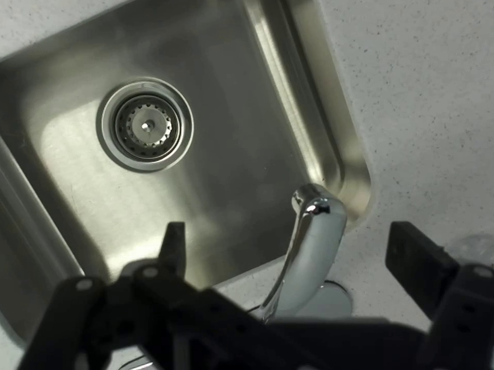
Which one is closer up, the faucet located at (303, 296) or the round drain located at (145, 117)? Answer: The faucet.
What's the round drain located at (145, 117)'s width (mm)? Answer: About 121 millimeters.
